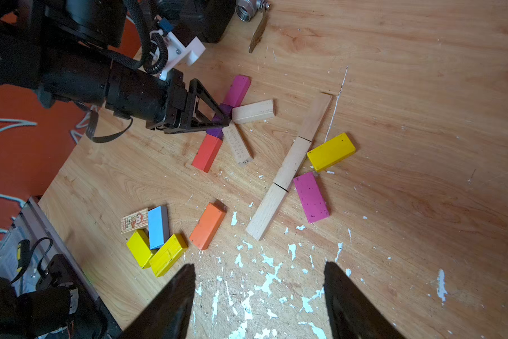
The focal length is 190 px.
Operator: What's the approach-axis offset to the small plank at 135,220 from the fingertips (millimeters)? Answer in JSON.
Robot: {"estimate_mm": 201}
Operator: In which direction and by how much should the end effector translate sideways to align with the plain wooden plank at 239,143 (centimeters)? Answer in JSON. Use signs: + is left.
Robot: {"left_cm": 4}
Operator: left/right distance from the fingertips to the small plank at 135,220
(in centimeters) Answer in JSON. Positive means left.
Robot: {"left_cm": 23}
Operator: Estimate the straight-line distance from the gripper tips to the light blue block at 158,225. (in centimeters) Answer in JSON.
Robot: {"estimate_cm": 29}
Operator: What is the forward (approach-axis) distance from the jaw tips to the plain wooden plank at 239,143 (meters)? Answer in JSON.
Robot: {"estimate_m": 0.24}
